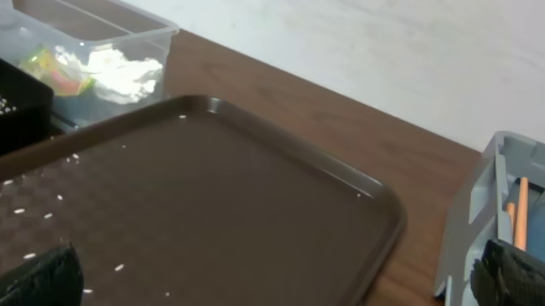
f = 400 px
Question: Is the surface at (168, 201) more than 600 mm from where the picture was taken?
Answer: no

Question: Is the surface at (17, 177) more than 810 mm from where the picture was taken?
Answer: no

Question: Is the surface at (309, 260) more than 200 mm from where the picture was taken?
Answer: yes

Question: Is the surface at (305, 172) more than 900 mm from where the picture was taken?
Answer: no

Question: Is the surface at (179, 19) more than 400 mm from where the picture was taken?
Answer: yes

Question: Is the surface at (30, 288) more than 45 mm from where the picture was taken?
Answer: yes

